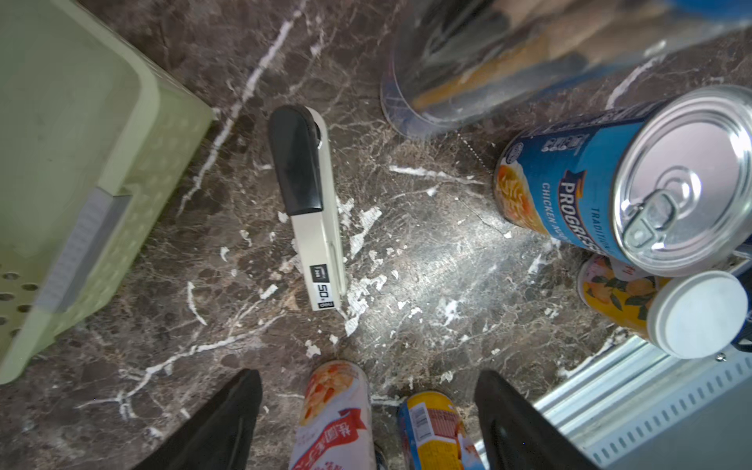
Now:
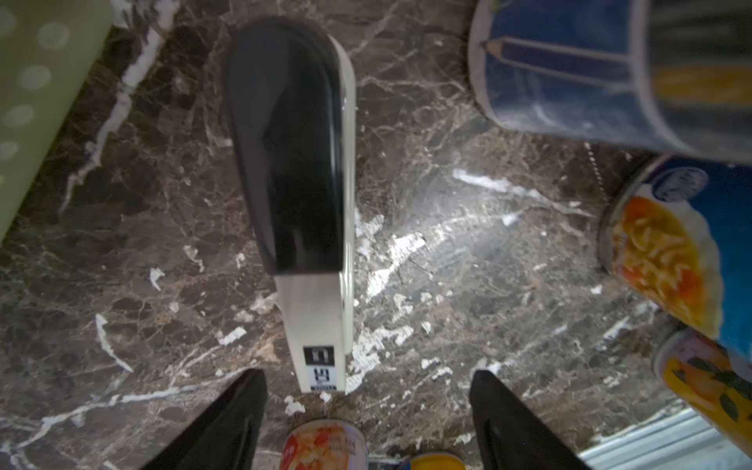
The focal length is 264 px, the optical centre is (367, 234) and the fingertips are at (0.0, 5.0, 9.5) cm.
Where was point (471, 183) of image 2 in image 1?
[401, 172]
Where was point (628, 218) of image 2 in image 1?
[499, 178]
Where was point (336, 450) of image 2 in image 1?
[343, 374]
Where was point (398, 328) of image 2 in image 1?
[376, 277]
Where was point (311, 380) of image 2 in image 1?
[317, 297]
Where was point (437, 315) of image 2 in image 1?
[400, 264]
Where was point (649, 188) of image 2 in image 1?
[504, 159]
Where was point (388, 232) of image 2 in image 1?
[358, 208]
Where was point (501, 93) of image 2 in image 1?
[404, 118]
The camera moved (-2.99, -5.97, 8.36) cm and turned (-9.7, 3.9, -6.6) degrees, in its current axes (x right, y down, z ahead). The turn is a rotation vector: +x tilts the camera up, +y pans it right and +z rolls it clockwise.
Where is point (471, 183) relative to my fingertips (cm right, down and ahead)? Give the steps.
Match in image 1: (401, 172)
Lens distortion: small
With the camera's turn undone = (401, 172) rotated by (9.7, -3.9, 6.6) degrees = (394, 127)
Shift in x = 394 - 471 = -77 px
Pixels from centre = 394 - 367 = 27 px
Depth = (focal length * move right - pixels from centre * move ahead) / shift = (264 * (-2.99) - 27 * 8.36) / (-77) = (-789.36 - 225.72) / (-77) = -1015.08 / (-77) = 13.2 cm
Right of the camera = (x - centre x) * depth / focal length = (471 - 367) * 13.2 / 264 = 5.2 cm
Down from the camera = (y - centre y) * depth / focal length = (183 - 234) * 13.2 / 264 = -2.5 cm
Offset = (right, down, depth) - fingertips = (5.2, -2.5, 13.2) - (0.0, 5.0, 9.5) = (5.2, -7.5, 3.7) cm
Between the fingers? no
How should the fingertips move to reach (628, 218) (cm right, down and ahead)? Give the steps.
Match in image 1: (499, 178)
Lens distortion: small
With the camera's turn undone = (499, 178) rotated by (9.7, -3.9, 6.6) degrees = (491, 147)
Shift in x = 491 - 628 = -137 px
Pixels from centre = 491 - 367 = 124 px
Depth = (focal length * move right - pixels from centre * move ahead) / shift = (264 * (-2.99) - 124 * 8.36) / (-137) = (-789.36 - 1036.64) / (-137) = -1826 / (-137) = 13.3 cm
Right of the camera ~ 13.3 cm
Down from the camera ~ -0.8 cm
Offset = (right, down, depth) - fingertips = (13.3, -0.8, 13.3) - (0.0, 5.0, 9.5) = (13.3, -5.8, 3.8) cm
Between the fingers? no
